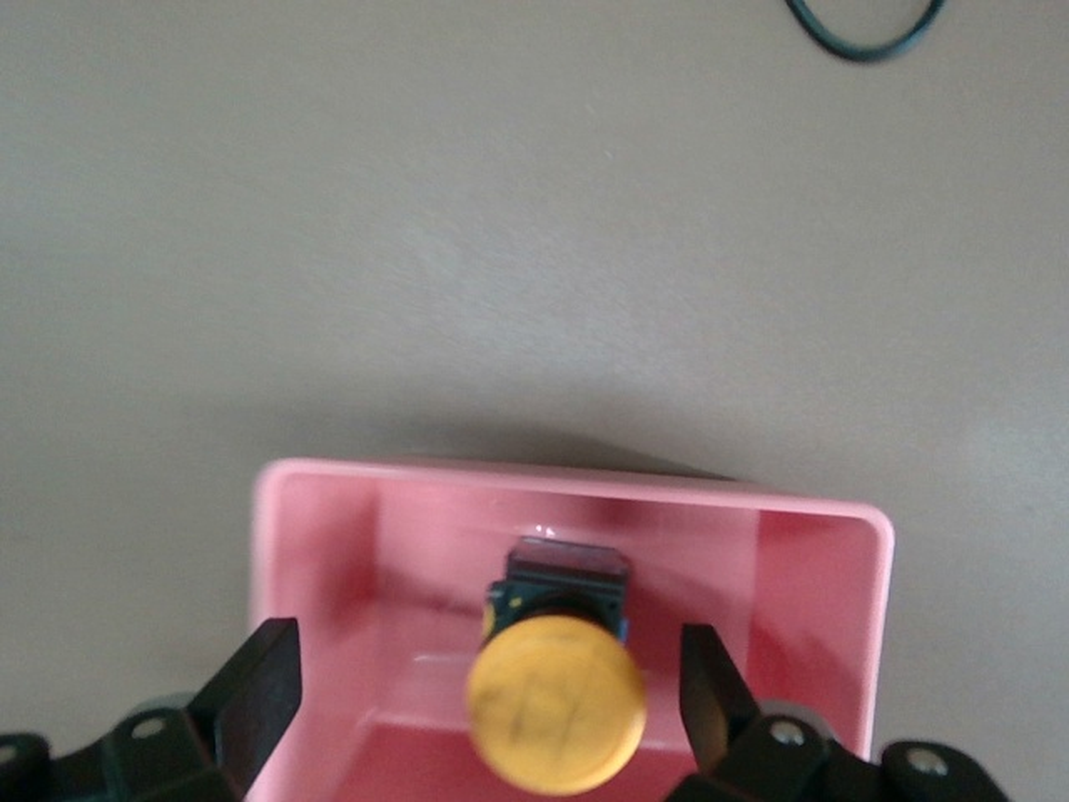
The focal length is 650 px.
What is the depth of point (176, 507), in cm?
22.1
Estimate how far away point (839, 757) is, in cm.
10.4
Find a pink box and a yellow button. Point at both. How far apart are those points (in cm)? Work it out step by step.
Pink box: pixel (385, 552), depth ≈ 21.7 cm
Yellow button: pixel (555, 685), depth ≈ 13.4 cm
Difference in the image plane ≈ 5.6 cm
Depth difference = 21.7 − 13.4 = 8.3 cm
Straight-line distance = √(difference in the image plane² + depth difference²) = √(5.6² + 8.3²) = 10.0 cm
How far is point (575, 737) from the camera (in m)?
0.133
